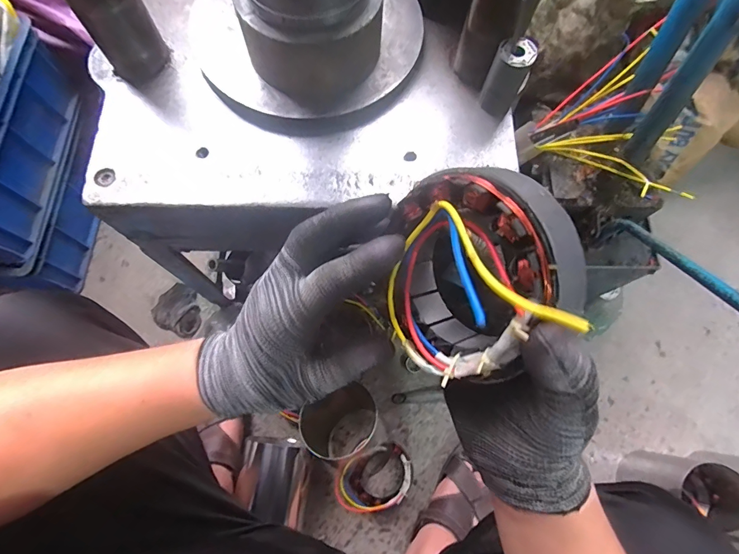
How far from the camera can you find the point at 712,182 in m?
0.943

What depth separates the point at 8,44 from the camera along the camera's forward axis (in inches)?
26.22

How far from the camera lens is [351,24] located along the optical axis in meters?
0.379

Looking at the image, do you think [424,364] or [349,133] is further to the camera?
[349,133]

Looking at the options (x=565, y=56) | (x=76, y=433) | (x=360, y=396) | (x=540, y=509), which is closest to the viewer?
(x=540, y=509)

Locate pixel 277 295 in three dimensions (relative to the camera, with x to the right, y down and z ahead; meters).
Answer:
(-0.056, 0.011, 0.245)

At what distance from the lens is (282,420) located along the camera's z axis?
77.1 centimetres

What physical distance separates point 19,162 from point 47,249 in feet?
0.495

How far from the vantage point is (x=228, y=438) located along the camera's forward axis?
71.6 cm

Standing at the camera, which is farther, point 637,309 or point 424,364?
point 637,309

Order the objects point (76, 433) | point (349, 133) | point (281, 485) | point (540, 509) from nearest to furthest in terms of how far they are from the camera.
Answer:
1. point (540, 509)
2. point (76, 433)
3. point (349, 133)
4. point (281, 485)

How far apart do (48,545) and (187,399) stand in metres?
0.217

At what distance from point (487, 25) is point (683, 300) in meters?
0.782

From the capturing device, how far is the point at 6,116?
2.115 feet

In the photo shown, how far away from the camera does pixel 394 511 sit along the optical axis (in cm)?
73.1

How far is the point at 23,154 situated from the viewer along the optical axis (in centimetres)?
68.3

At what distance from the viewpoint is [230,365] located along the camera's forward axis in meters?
0.276

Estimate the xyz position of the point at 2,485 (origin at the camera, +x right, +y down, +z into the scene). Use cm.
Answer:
(-23.7, 13.5, 26.0)

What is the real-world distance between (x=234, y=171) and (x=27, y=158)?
519 mm

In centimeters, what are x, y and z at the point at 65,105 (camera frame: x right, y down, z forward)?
(-58.5, -33.0, 77.5)

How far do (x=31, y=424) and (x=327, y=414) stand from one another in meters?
0.561

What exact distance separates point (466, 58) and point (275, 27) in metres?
0.215

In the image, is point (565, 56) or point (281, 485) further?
point (281, 485)
